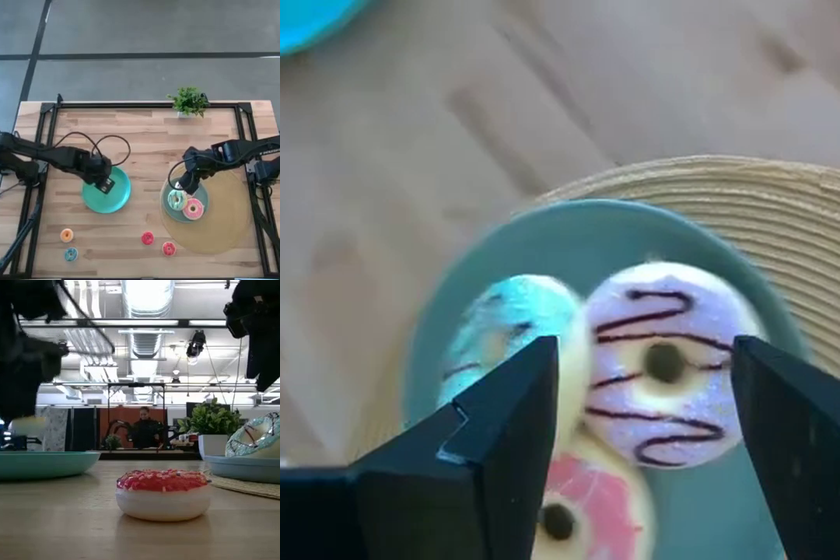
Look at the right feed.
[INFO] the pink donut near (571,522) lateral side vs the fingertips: left
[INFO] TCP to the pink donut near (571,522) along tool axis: 2.6 in
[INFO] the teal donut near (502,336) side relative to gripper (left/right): left
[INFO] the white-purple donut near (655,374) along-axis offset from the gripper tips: 3.3 in
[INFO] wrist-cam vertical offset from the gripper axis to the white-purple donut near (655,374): down by 2.1 in
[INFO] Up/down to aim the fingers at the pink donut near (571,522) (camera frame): down
